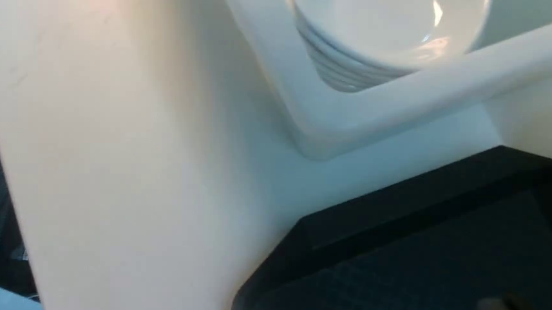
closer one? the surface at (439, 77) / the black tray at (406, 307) The surface at (439, 77).
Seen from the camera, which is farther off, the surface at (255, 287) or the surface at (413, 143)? The surface at (413, 143).
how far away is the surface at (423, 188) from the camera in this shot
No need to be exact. 16 inches.
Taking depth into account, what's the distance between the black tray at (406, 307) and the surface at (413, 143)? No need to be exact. 5 inches.
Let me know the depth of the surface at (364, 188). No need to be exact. 17 inches.
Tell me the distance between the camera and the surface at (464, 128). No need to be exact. 18 inches.
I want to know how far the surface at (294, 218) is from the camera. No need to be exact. 16 inches.
